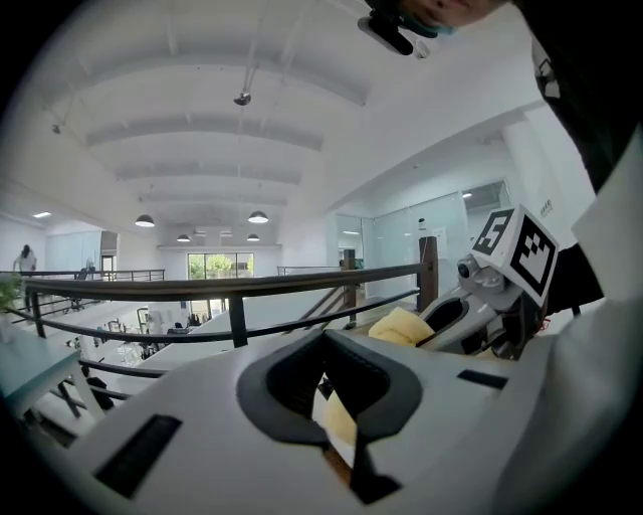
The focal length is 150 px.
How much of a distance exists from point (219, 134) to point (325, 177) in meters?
2.379

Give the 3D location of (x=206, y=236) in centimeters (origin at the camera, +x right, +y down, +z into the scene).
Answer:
(-458.4, -79.0, 516.8)

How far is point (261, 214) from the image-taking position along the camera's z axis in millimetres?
3645

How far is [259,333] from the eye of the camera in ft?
1.940

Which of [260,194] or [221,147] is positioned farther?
[260,194]

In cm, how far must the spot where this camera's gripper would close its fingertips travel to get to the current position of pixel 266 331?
62.1

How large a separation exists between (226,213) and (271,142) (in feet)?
12.108

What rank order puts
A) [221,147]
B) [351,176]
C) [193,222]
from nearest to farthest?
1. [351,176]
2. [221,147]
3. [193,222]

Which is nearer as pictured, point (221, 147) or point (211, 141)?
point (211, 141)

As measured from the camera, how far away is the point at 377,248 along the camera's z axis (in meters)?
4.328

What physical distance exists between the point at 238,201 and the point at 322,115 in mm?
3737

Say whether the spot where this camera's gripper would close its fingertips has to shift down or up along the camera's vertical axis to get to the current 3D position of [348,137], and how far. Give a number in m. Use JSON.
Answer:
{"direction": "up", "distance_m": 2.130}

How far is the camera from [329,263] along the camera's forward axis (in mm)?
3598

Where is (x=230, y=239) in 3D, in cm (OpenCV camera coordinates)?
(-354.3, -65.4, 536.6)

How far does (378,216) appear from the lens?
418.6 centimetres

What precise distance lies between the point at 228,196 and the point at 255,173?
141.6 centimetres

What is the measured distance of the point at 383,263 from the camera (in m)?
4.124

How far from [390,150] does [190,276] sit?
7.328 m

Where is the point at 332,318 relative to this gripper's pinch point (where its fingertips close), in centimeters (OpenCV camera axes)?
(4.6, 27.2, 65.6)

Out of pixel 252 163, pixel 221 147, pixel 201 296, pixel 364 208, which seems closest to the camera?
pixel 201 296

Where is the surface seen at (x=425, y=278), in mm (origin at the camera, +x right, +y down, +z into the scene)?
(995, 206, 1288)

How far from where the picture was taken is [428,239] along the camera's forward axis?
1.336 m

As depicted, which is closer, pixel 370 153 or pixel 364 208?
pixel 370 153

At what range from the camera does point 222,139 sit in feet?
7.654

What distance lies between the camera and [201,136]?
81.27 inches

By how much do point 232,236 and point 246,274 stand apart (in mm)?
1586

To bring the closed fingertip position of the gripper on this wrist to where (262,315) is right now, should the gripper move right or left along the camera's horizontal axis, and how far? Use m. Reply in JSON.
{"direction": "left", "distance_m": 0.811}
